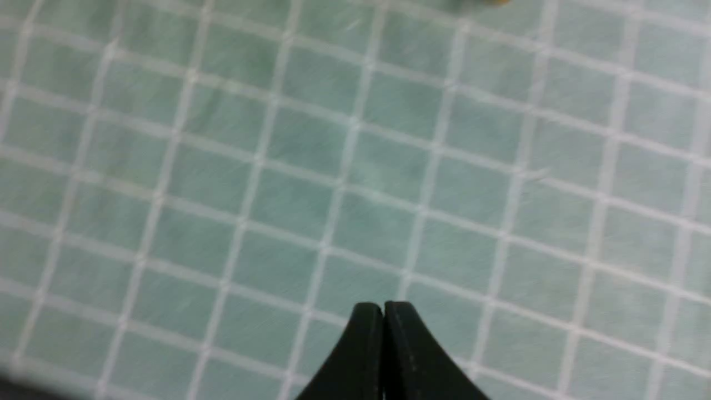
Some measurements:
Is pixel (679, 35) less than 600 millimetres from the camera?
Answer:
yes
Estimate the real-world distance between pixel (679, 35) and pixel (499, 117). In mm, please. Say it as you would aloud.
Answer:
one hundred twenty-three millimetres
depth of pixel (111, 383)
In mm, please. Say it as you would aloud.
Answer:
two hundred ninety-four millimetres
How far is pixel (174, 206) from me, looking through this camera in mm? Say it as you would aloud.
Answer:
two hundred ninety-seven millimetres
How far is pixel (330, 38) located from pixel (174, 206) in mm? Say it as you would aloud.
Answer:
one hundred thirty-five millimetres
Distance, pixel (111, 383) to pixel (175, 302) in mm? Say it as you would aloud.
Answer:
fifty-nine millimetres
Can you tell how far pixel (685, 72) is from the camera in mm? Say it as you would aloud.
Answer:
three hundred five millimetres
